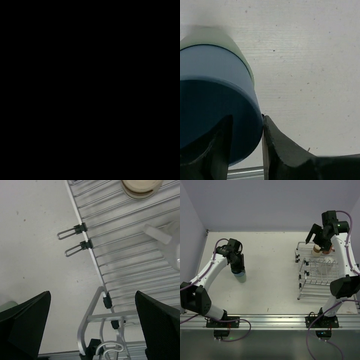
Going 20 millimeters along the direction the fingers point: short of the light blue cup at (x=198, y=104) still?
Yes.
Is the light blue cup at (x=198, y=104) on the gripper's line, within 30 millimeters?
No.
